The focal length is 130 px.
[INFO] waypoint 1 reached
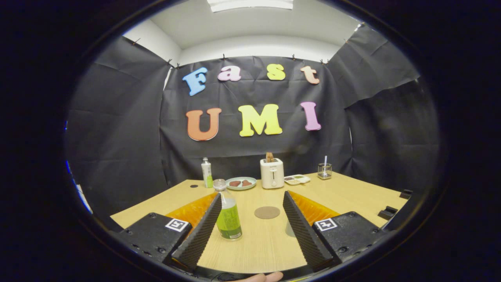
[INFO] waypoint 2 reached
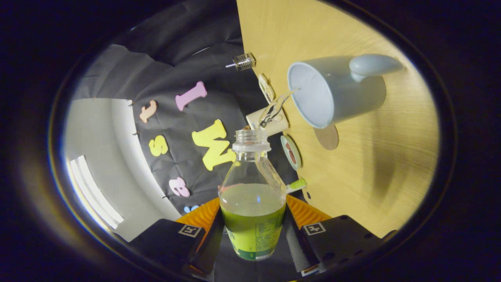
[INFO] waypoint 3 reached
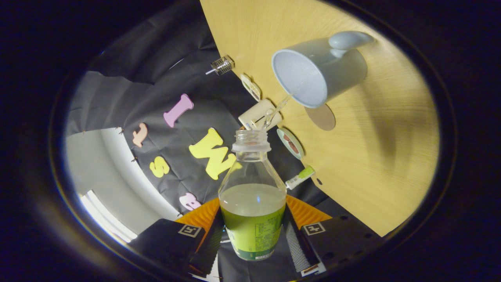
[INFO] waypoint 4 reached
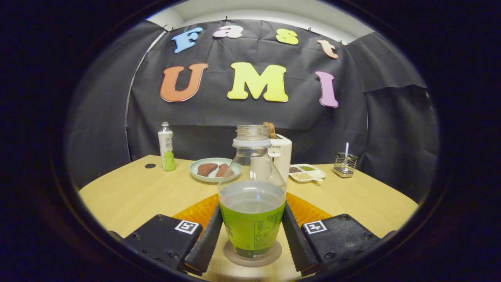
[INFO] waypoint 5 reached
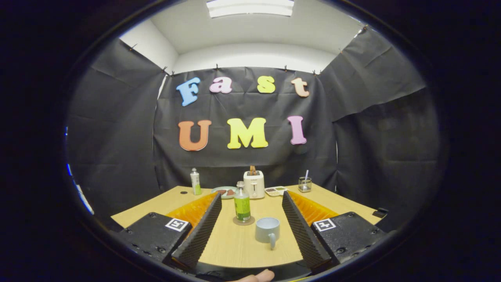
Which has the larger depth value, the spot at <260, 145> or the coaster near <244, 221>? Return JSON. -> {"estimate": "spot at <260, 145>"}
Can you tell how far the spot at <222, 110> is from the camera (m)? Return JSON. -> {"estimate_m": 1.087}
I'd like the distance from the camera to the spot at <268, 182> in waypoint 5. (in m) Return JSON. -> {"estimate_m": 1.014}
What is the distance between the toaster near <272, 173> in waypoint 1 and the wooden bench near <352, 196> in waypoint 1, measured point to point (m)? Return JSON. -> {"estimate_m": 0.442}
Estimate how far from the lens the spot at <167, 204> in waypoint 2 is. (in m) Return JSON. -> {"estimate_m": 1.124}
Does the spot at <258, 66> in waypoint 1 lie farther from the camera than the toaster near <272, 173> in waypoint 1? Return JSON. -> {"estimate": true}
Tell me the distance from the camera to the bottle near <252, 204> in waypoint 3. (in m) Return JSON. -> {"estimate_m": 0.087}
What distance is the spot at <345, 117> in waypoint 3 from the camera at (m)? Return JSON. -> {"estimate_m": 0.208}
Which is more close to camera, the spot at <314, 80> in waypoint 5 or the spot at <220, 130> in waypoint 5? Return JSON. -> {"estimate": "spot at <220, 130> in waypoint 5"}
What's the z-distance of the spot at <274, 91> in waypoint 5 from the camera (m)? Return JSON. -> {"estimate_m": 1.165}
